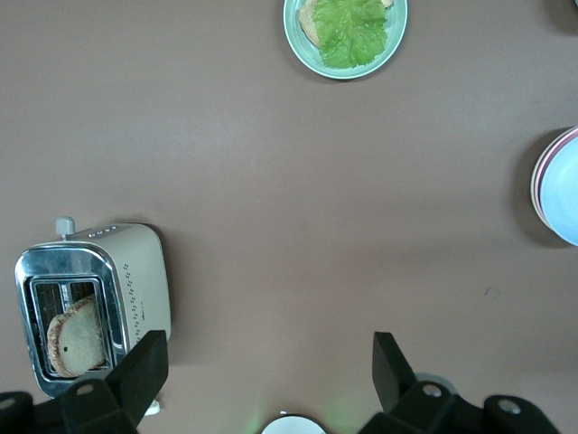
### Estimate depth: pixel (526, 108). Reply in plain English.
The camera is 591 millimetres from pixel (526, 108).

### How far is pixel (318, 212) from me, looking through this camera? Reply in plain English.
It's 634 millimetres away.

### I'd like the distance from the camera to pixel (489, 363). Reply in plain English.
That's 669 millimetres.

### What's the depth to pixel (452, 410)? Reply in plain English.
98 millimetres, roughly.

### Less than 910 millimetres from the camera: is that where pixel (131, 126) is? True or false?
True.

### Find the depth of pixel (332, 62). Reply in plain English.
Close to 574 millimetres.

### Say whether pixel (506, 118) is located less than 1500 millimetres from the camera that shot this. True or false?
True.

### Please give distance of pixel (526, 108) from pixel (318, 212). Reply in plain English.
Best guess: 395 millimetres.

